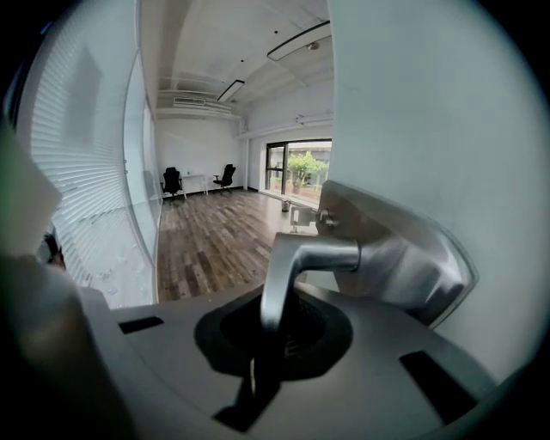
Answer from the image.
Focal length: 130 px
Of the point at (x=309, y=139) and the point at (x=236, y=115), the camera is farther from the point at (x=236, y=115).
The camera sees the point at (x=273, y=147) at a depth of 4.15 m.
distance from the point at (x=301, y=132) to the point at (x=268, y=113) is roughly 1.35 m
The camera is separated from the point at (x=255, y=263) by 1.46 m.
